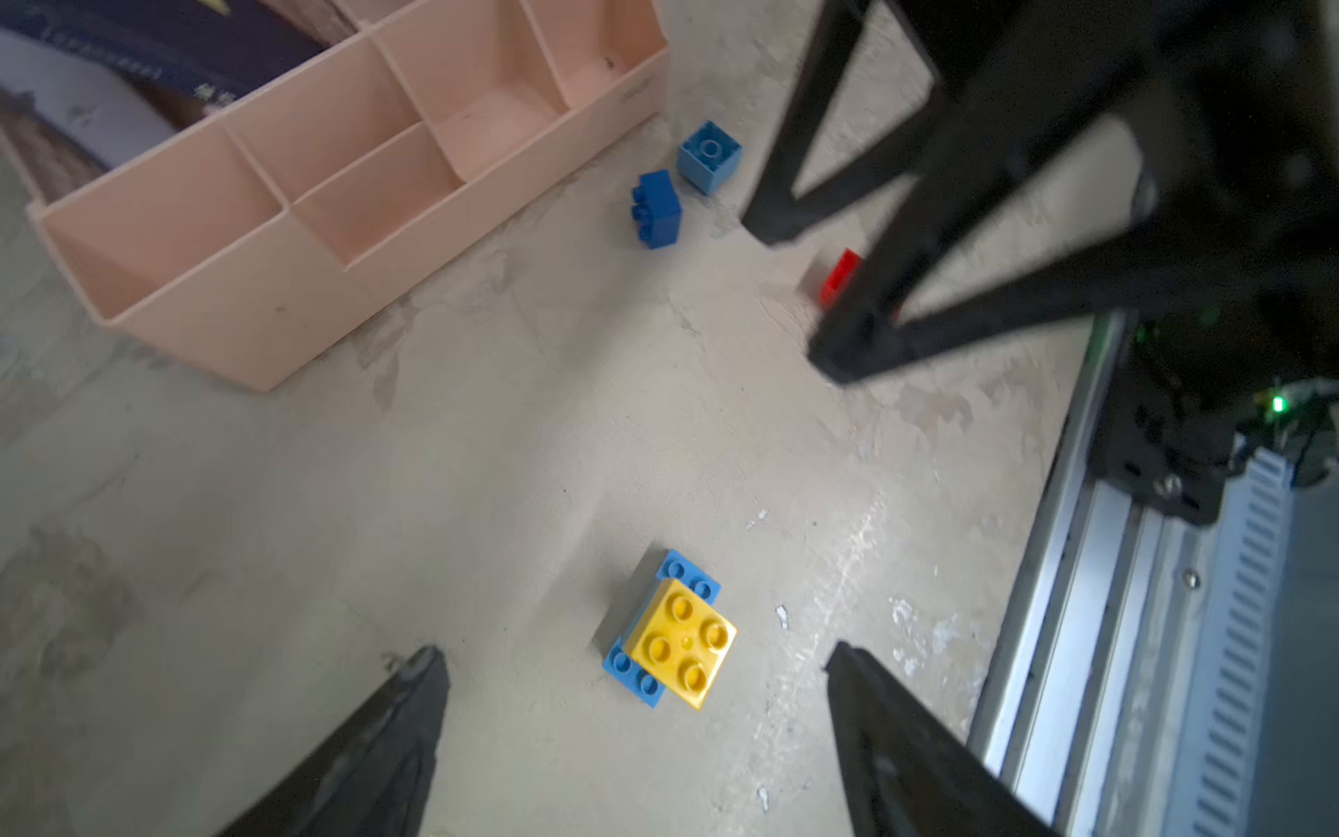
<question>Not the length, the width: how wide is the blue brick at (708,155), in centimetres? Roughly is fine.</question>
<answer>4</answer>
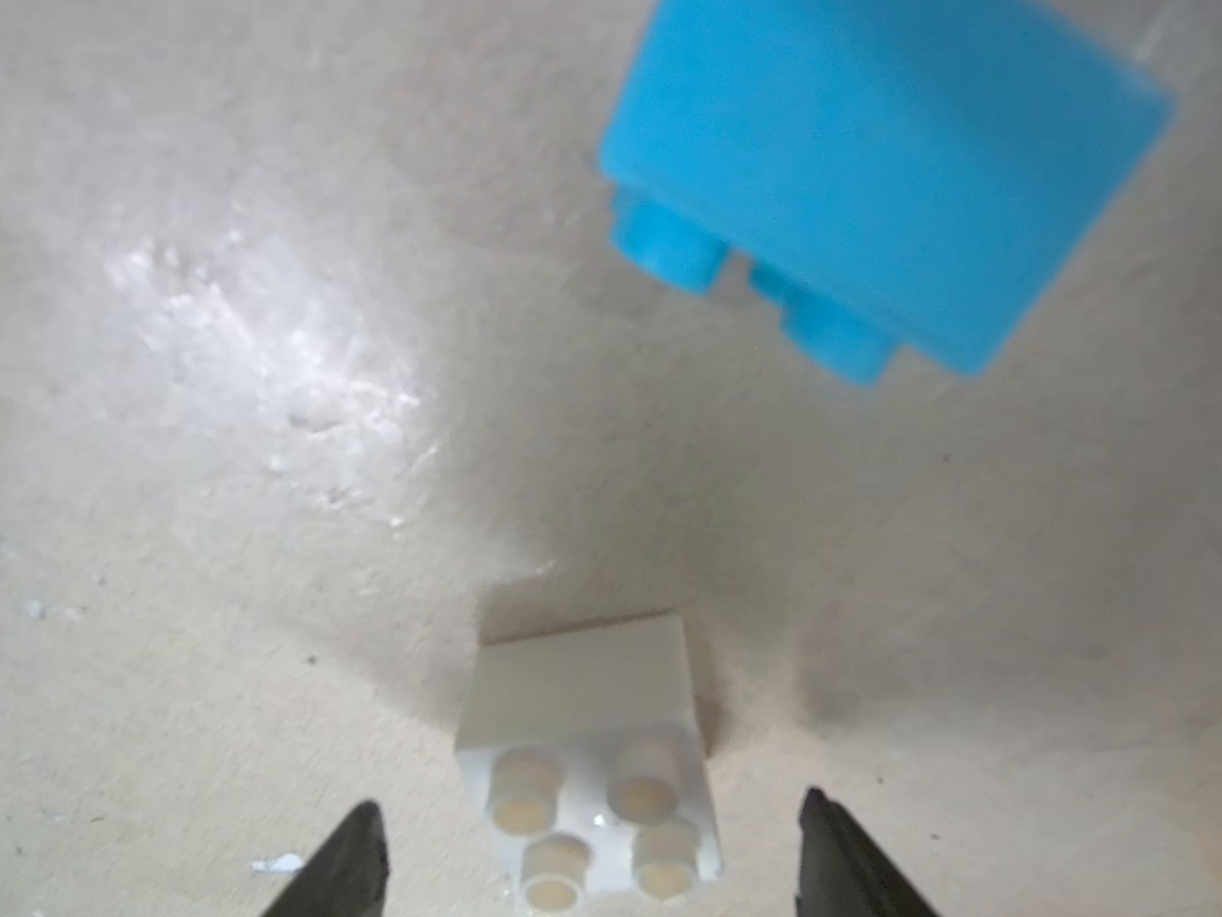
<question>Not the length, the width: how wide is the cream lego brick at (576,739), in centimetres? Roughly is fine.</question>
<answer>3</answer>
